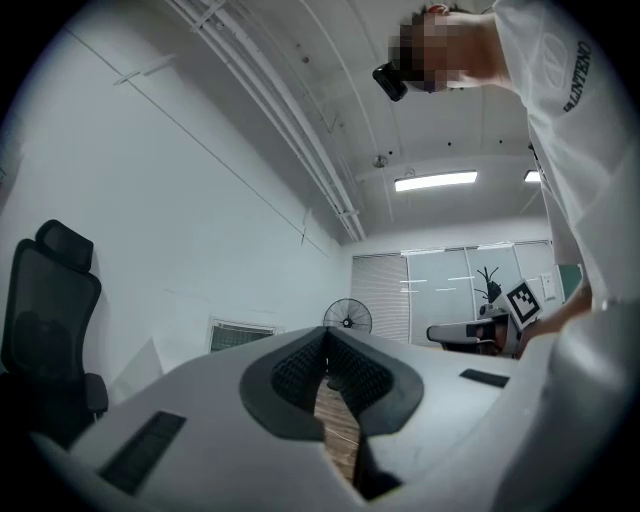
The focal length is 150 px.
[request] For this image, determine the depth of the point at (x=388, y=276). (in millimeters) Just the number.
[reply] 2596
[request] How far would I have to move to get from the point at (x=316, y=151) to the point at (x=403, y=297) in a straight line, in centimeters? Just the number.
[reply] 252.0
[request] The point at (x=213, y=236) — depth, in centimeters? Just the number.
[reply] 100.2
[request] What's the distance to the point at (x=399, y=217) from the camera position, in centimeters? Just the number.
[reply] 294.0
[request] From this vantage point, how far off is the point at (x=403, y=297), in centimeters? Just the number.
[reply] 234.0
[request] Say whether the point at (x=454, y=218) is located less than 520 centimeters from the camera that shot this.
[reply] yep
